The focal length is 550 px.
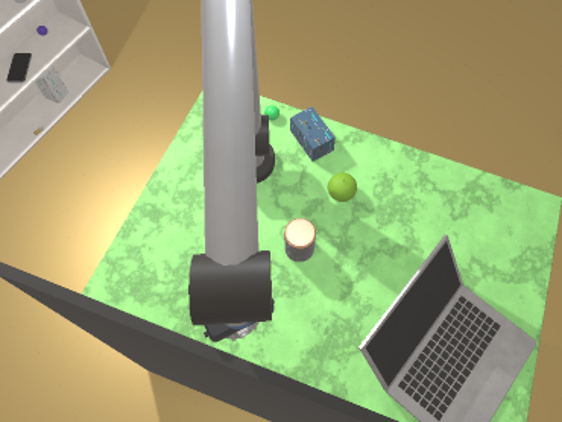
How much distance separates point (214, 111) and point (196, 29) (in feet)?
6.982

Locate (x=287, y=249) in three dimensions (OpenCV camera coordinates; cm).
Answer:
(1.7, 8.9, 132.6)

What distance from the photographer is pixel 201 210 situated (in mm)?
1433

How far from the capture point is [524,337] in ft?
4.189

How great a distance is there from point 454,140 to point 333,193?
132.8 cm

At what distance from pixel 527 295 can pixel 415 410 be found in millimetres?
397

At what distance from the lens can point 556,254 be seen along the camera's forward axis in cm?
226.7

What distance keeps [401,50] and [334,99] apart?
471 millimetres

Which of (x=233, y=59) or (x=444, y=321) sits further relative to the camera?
(x=444, y=321)

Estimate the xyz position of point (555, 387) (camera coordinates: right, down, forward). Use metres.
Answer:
(1.030, 0.662, 2.065)

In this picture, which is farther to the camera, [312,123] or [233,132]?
[312,123]

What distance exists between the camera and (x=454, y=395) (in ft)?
4.044

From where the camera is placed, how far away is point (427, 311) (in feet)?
4.099

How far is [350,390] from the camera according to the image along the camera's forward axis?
4.118 ft

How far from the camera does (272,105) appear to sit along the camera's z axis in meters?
1.513

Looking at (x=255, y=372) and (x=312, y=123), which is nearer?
(x=255, y=372)

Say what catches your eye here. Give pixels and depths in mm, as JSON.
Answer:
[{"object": "can", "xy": [299, 240], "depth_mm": 1278}, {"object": "box", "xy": [312, 134], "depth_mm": 1433}, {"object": "laptop", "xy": [445, 351], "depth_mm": 1270}]

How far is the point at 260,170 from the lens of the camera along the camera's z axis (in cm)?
143.6
